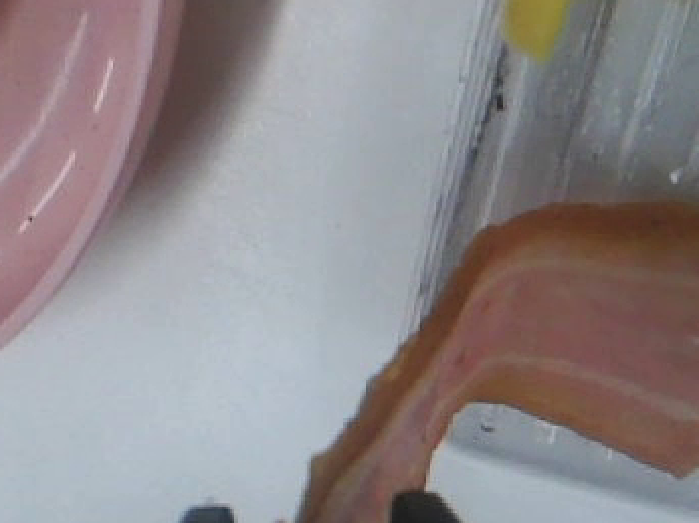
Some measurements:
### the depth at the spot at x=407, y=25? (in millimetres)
176 millimetres

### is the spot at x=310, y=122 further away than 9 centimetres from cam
yep

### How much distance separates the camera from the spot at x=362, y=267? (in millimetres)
191 millimetres

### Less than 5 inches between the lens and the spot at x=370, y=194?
nope

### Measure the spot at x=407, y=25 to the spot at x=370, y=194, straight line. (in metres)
0.031 metres

